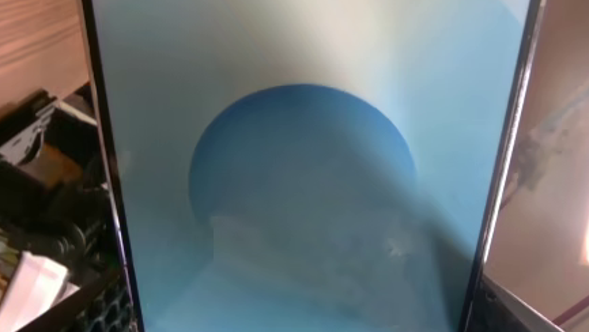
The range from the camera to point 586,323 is 192cm.
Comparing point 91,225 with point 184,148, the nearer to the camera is point 184,148.
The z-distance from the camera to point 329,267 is 9cm.
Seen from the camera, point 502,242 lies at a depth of 250cm.
